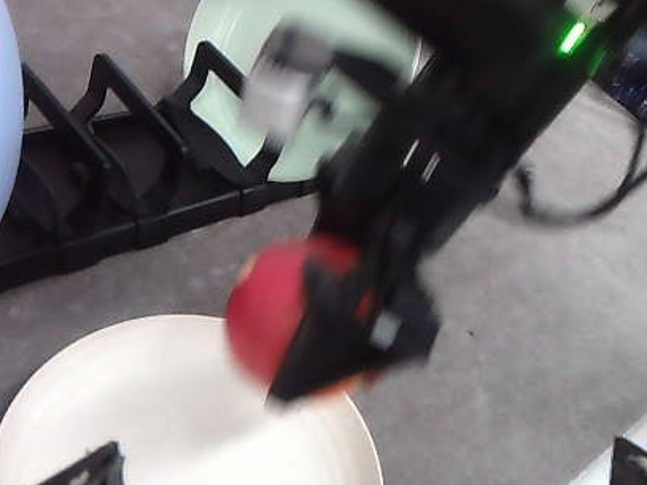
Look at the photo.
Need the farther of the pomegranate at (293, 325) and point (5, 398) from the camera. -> Given the pomegranate at (293, 325) and point (5, 398), the farther one from the lens is point (5, 398).
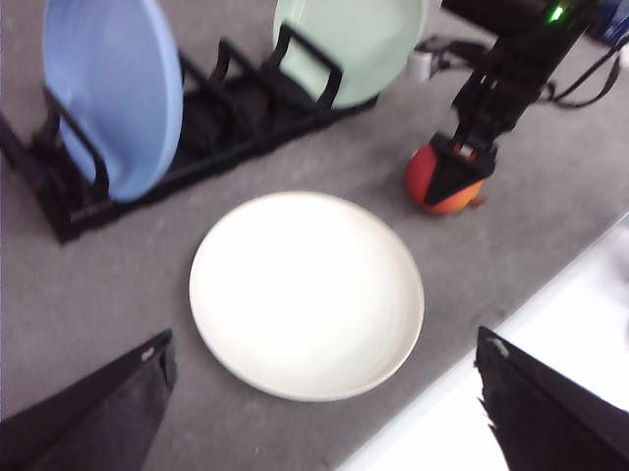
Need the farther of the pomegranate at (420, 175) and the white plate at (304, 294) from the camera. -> Given the pomegranate at (420, 175) and the white plate at (304, 294), the farther one from the lens is the pomegranate.
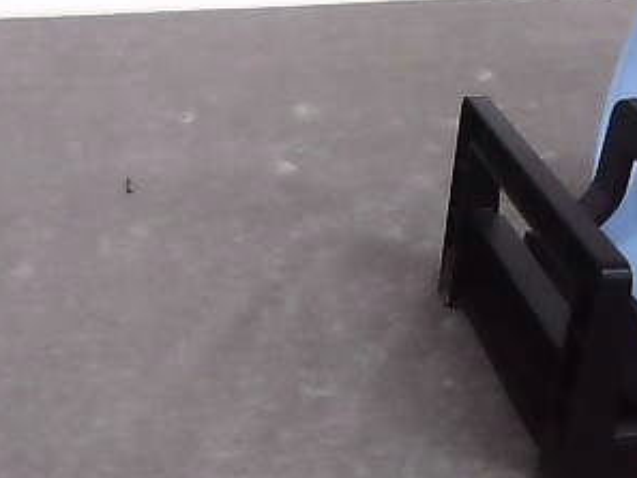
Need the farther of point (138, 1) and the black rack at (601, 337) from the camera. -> Given point (138, 1) and the black rack at (601, 337), the farther one from the lens is point (138, 1).
